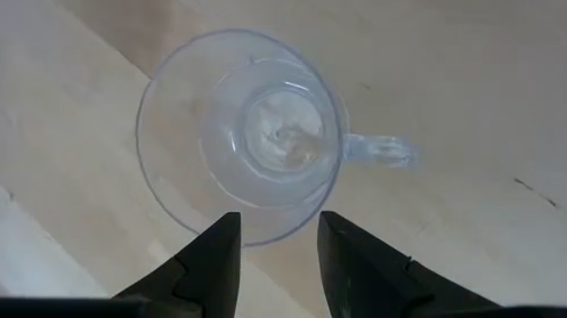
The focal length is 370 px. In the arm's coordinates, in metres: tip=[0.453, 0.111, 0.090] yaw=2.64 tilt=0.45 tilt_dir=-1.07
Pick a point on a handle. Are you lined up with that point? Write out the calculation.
Handle: at (382, 149)
Where the gripper would land: (331, 181)
Gap right in the image: about 0.024 m
Gap up in the image: about 0.017 m
Image right, in the arm's axes = (cos(yaw), sin(yaw)) = (cos(2.64), sin(2.64)) = (-0.877, 0.481)
Image up, in the arm's axes = (-sin(yaw), cos(yaw)) = (-0.481, -0.877)
Move = gap right * image right + gap up * image up = 0.024 * (-0.877, 0.481) + 0.017 * (-0.481, -0.877) = (-0.029, -0.003) m
New position = tip + move = (0.453, 0.111) + (-0.029, -0.003) = (0.424, 0.108) m
Length of the move = sqrt((-0.029)^2 + (-0.003)^2) = 0.029 m
Lined up (within 0.02 m)? 0.029 >= 0.02, so no
